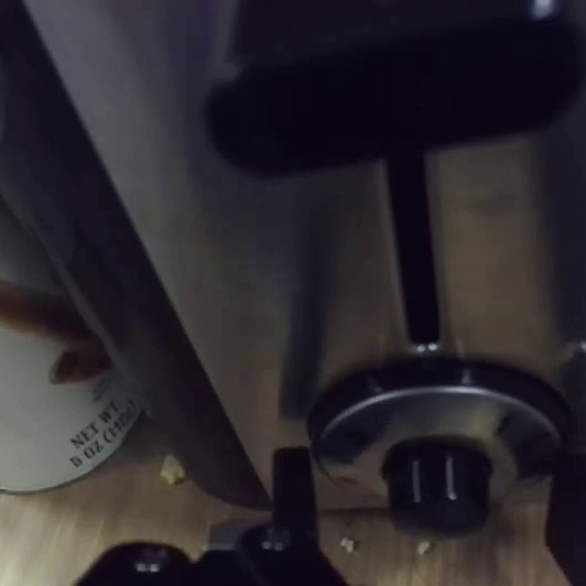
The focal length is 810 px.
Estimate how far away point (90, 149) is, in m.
0.11
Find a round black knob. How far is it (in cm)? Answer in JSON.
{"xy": [436, 471], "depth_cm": 15.1}
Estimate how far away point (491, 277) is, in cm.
12.4
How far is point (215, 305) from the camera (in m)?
0.14
